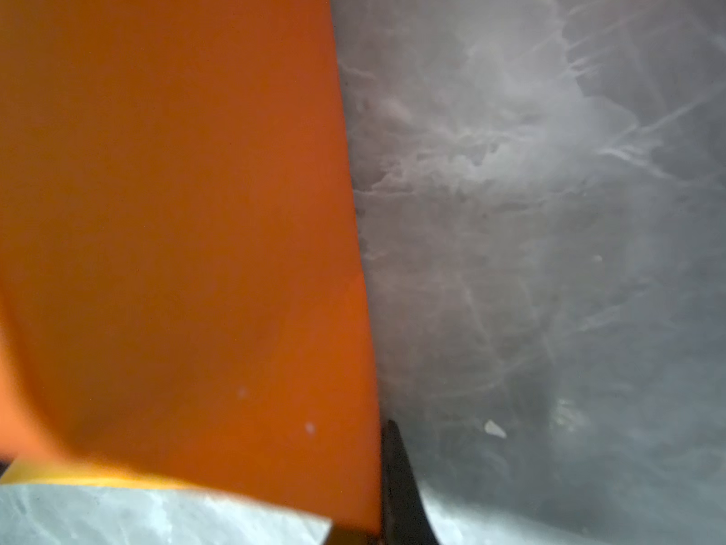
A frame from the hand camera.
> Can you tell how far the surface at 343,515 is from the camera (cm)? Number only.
6.5
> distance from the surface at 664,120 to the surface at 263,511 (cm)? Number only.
16.9
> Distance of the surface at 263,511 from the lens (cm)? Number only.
12.0
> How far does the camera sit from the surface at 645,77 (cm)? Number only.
6.8
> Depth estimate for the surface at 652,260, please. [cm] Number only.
7.2
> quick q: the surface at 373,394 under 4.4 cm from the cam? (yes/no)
no
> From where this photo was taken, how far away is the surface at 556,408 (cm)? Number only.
8.3
